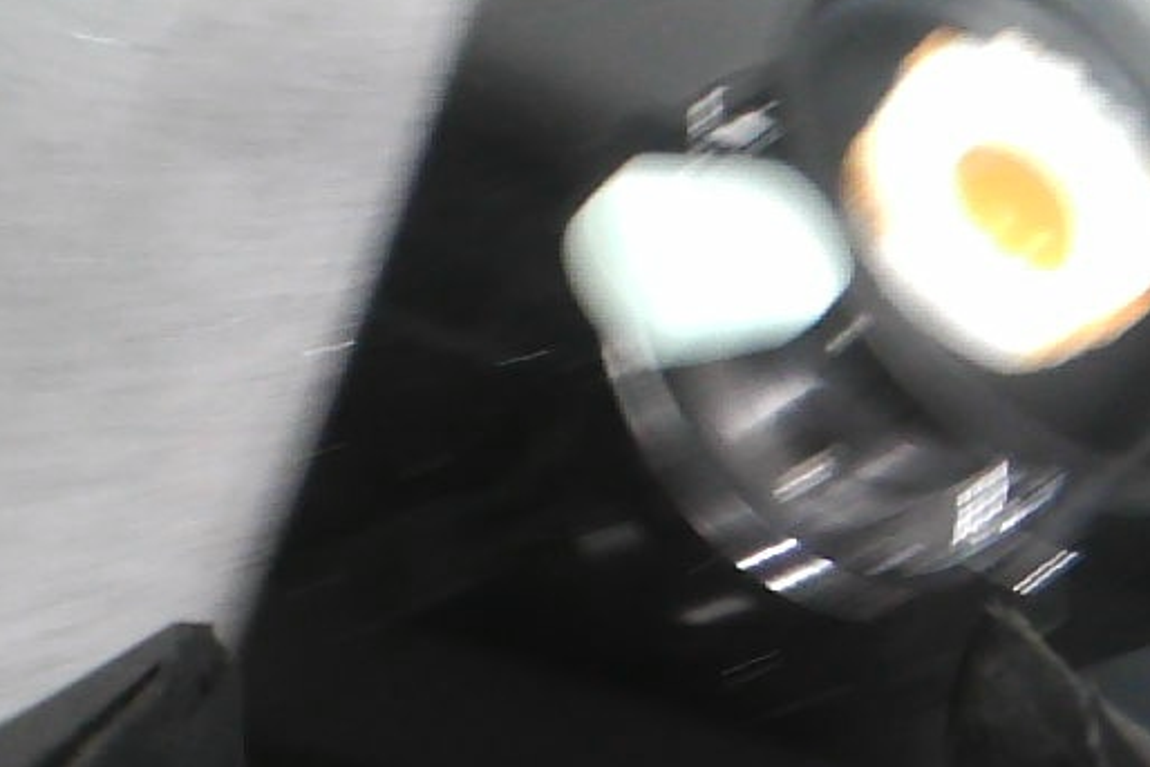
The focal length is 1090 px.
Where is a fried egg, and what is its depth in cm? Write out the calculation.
Pixel: (1016, 209)
Edge pixels: (886, 94), (1139, 318)
Span in the image = sqrt((1139 - 886)^2 + (318 - 94)^2) = 338 px
Physical span ≈ 9.3 cm
Depth = focal length * physical span / span in the image = 1090 * 9.3 / 338 = 30.0 cm
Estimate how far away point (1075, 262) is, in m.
0.29
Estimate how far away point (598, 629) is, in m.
0.27
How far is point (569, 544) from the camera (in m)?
0.28
